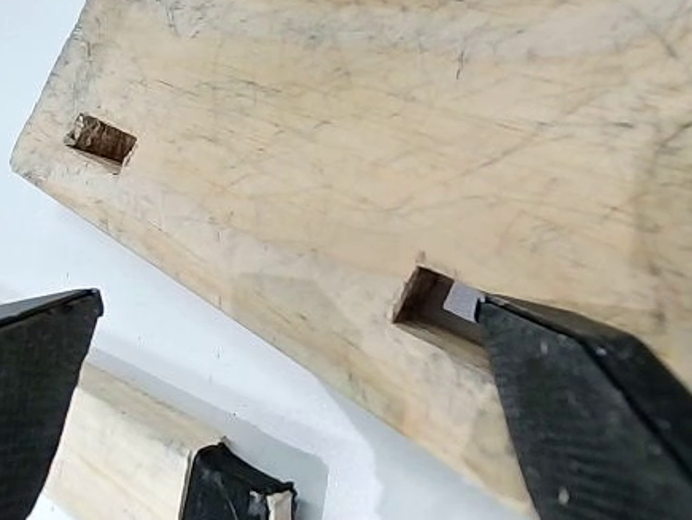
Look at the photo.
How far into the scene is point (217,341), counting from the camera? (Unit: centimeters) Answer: 15.4cm, roughly.
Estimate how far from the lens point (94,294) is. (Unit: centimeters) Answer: About 9.2cm from the camera.
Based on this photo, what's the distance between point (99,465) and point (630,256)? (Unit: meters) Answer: Just about 0.145m.
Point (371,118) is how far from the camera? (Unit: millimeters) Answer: Somewhere near 118mm.
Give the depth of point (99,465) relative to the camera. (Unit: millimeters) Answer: Point (99,465) sits about 135mm away.
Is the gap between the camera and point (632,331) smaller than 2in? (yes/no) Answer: no
